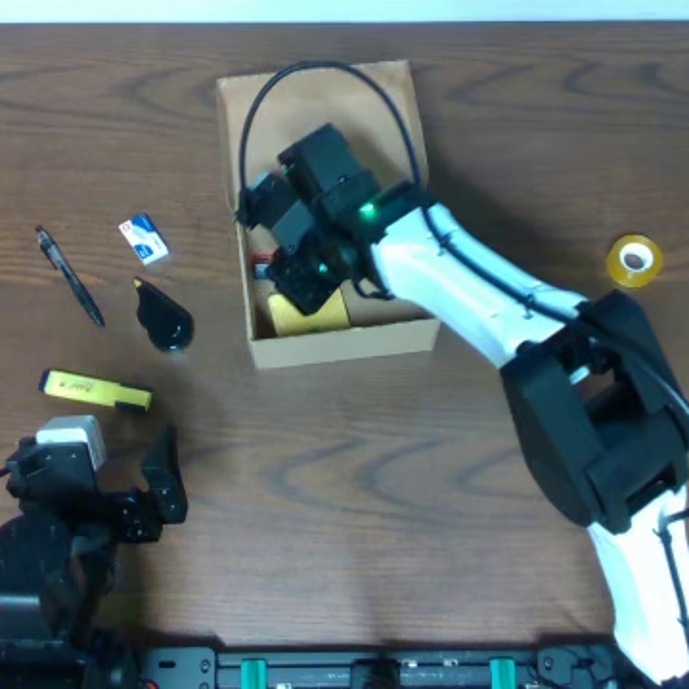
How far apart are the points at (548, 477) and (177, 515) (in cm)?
33.2
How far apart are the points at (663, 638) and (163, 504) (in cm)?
40.2
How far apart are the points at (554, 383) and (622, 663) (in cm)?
32.4
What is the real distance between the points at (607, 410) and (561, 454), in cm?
5.6
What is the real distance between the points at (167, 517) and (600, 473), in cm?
37.9
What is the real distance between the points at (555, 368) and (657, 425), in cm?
8.4
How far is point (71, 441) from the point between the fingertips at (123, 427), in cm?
4.8
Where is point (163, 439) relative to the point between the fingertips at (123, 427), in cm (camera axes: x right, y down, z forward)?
4.5, 0.6, -4.0
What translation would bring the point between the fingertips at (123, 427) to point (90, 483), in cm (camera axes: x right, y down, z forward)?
-0.7, 3.8, -7.4
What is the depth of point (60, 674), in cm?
60.9
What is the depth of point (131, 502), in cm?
69.1
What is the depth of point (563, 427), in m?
0.513
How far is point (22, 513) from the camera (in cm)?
60.9
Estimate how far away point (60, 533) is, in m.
0.599
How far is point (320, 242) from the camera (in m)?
0.782
